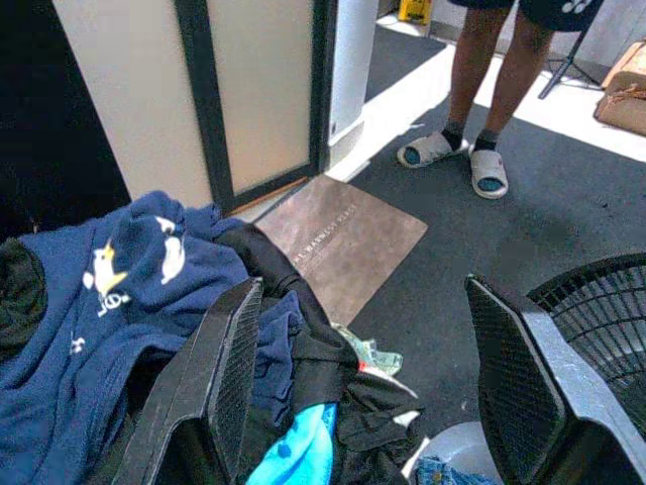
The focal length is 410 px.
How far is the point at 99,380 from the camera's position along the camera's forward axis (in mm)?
258

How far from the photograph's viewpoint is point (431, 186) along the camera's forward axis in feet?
3.908

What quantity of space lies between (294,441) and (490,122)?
1.176 m

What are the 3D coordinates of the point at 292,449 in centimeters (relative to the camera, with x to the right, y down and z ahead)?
(-1.8, 12.0, 23.2)

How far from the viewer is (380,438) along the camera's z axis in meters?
0.492

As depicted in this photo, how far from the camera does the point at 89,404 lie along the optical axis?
251 millimetres

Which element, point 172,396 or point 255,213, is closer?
point 172,396

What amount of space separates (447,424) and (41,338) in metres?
0.705

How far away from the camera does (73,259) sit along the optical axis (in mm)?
318

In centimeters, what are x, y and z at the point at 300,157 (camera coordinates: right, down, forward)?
(-6.6, -22.6, 112.4)

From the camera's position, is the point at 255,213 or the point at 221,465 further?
the point at 255,213

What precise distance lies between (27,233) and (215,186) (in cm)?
62.8

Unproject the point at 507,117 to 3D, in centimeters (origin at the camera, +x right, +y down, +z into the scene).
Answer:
(52.5, -34.8, 116.0)

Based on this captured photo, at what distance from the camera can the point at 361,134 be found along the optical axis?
50.88 inches

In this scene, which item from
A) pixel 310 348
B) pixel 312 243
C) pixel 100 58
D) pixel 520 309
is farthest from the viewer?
pixel 312 243

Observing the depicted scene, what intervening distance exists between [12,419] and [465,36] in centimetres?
118.4

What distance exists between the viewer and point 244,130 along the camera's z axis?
0.936 metres

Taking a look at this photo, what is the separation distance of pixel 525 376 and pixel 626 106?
175.7cm

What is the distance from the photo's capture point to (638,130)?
143.4 cm

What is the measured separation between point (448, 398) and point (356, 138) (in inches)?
31.34

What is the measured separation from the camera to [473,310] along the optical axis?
0.360ft

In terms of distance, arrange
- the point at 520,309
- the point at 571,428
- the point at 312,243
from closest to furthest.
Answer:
the point at 571,428 < the point at 520,309 < the point at 312,243

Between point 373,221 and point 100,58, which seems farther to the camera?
point 373,221
